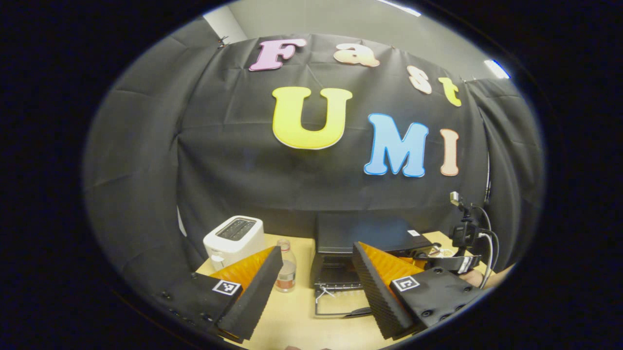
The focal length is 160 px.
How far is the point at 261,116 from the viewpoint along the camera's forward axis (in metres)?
0.604

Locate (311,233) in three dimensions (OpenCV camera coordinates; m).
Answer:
(-0.001, 0.294, 0.694)

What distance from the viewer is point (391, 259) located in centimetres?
9.6

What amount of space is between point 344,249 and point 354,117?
0.586 metres

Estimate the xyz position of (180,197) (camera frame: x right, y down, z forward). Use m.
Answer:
(-0.719, 0.117, 0.618)

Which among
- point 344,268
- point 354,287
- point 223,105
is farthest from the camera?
point 223,105

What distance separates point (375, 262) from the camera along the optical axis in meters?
0.098

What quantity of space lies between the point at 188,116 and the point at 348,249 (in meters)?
0.972

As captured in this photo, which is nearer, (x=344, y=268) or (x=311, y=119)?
(x=344, y=268)

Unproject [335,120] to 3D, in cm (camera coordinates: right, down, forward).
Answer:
(9.9, -27.7, 60.8)

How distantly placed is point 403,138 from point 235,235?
0.811 meters

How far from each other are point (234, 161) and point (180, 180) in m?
0.354

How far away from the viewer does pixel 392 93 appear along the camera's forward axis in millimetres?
590

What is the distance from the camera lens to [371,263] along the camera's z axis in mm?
97

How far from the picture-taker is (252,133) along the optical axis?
0.612 metres

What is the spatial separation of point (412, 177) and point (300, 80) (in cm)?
75.2

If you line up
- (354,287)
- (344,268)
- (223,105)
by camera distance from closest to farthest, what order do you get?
(354,287) < (344,268) < (223,105)

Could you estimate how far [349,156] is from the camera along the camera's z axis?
2.108 feet

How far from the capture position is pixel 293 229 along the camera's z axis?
0.692 meters

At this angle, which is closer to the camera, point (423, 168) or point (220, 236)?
point (220, 236)

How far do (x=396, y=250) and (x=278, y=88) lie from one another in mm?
820

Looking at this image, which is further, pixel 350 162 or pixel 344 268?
pixel 350 162

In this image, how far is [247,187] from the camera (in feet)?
2.126
